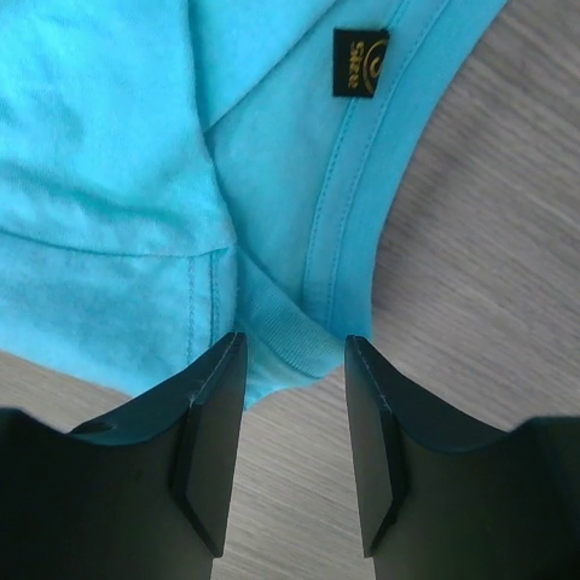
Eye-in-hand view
(1) In the picture, is moving to the turquoise cloth at (148, 180) from the centre a move away from or towards the right edge?
Solution: Away from.
(2) If air were blown at the turquoise cloth at (148, 180) from the outside inward toward the photo's middle, which way would the turquoise cloth at (148, 180) be pushed, left or right?
Solution: Right.
